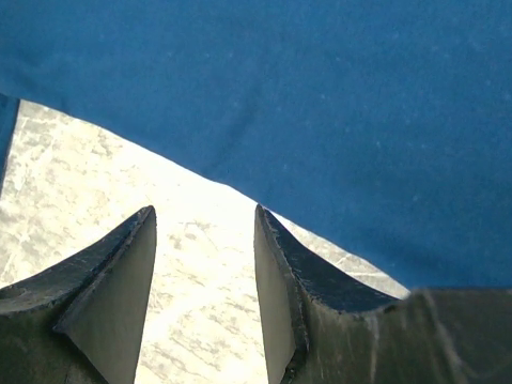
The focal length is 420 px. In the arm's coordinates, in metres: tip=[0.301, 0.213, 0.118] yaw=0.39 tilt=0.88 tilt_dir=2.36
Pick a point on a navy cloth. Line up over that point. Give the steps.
Navy cloth: at (343, 66)
Where the gripper would land: (287, 185)
Error right in the picture ≈ 0.030 m
Error up in the picture ≈ 0.065 m
Picture right, in the arm's axes = (cos(yaw), sin(yaw)) = (cos(0.39), sin(0.39)) = (0.925, 0.380)
Picture up, in the arm's axes = (-sin(yaw), cos(yaw)) = (-0.380, 0.925)
Move = error right × picture right + error up × picture up = 0.030 × (0.925, 0.380) + 0.065 × (-0.380, 0.925) = (0.003, 0.072) m
Goal = tip + move = (0.301, 0.213) + (0.003, 0.072) = (0.304, 0.285) m
Distance to move = √(0.003² + 0.072²) = 0.072 m
Lined up before the move (within 0.02 m)? 0.072 ≥ 0.02, so no
